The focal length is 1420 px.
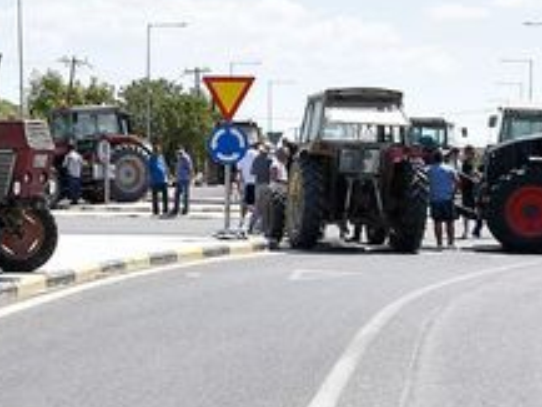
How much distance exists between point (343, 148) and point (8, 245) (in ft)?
24.2

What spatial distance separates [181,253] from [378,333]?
26.8ft

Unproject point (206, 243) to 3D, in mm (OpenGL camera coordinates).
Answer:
(-978, -601, -21396)

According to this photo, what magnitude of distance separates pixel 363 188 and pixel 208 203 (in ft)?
74.4

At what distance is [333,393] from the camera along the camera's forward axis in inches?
320

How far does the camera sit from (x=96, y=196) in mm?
39371

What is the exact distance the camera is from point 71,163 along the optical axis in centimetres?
3612

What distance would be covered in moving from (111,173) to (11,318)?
89.2 ft

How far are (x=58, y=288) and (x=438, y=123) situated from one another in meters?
27.4

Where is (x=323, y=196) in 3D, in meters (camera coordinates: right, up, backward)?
(0.77, 0.11, -21.37)

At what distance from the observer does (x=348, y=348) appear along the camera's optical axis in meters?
10.0

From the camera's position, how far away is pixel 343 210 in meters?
21.7

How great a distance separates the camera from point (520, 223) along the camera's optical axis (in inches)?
885

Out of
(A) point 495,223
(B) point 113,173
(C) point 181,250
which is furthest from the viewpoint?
(B) point 113,173

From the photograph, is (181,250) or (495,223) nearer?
(181,250)

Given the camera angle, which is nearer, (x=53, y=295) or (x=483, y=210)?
(x=53, y=295)

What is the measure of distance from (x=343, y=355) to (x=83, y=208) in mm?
27223

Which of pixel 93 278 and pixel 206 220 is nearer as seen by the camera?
pixel 93 278

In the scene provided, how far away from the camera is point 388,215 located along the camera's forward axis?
21307 mm

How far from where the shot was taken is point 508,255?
21811mm

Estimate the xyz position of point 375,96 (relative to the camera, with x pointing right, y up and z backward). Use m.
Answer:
(1.61, 1.67, -22.27)

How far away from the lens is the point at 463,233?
28349mm

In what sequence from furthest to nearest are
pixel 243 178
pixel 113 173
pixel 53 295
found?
pixel 113 173 > pixel 243 178 > pixel 53 295
